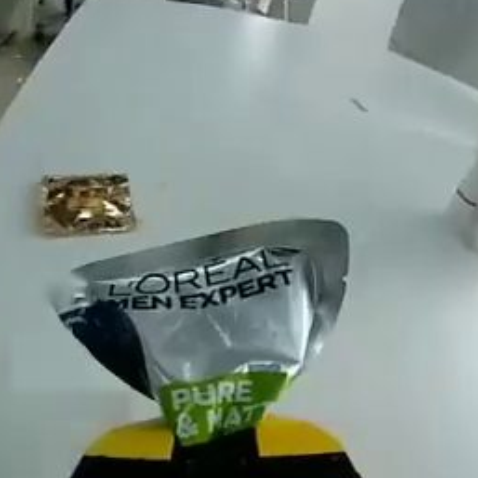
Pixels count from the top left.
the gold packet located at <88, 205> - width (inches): 2.4
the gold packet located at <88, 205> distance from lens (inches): 9.6
